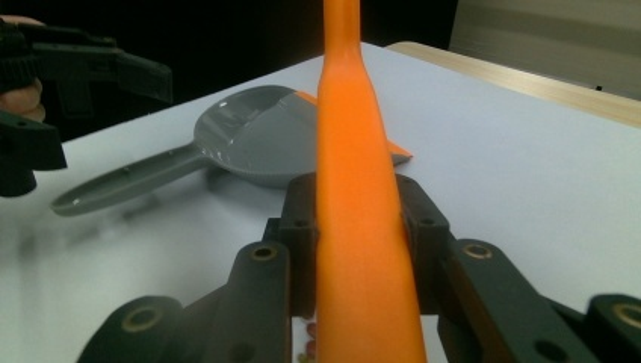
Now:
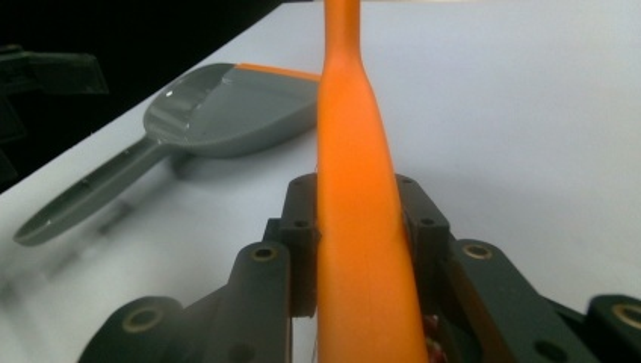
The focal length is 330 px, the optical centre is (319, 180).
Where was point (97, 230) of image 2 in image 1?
[122, 215]
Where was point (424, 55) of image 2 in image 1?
[472, 141]
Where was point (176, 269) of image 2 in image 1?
[177, 280]
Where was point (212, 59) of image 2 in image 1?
[274, 80]
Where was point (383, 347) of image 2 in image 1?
moved
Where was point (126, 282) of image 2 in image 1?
[130, 275]
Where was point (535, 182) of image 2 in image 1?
hidden
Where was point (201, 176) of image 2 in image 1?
[229, 193]
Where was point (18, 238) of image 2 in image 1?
[54, 206]
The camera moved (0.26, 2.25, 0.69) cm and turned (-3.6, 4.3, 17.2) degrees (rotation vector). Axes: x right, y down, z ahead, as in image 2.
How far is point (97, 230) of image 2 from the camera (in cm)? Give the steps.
In image 1: (122, 215)
Lens distortion: small
Corrected for the turn = (122, 215) rotated by (3.6, -4.3, -17.2) degrees = (107, 258)
Parallax in y = 258 − 230 = 28 px
Pixels from centre = 258 − 180 = 78 px
Depth = (focal length × move down − pixels from centre × move ahead) / parallax = (330 × 2.25 − 78 × 0.69) / 28 = (742.5 − 53.82) / 28 = 688.68 / 28 = 24.6 cm
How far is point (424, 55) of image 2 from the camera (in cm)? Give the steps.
In image 1: (472, 141)
Lens distortion: small
Corrected for the turn = (472, 141) rotated by (3.6, -4.3, -17.2) degrees = (424, 82)
Parallax in y = 82 − 55 = 27 px
Pixels from centre = 82 − 180 = -98 px
Depth = (focal length × move down − pixels from centre × move ahead) / parallax = (330 × 2.25 − (-98) × 0.69) / 27 = (742.5 − (-67.62)) / 27 = 810.12 / 27 = 30.0 cm
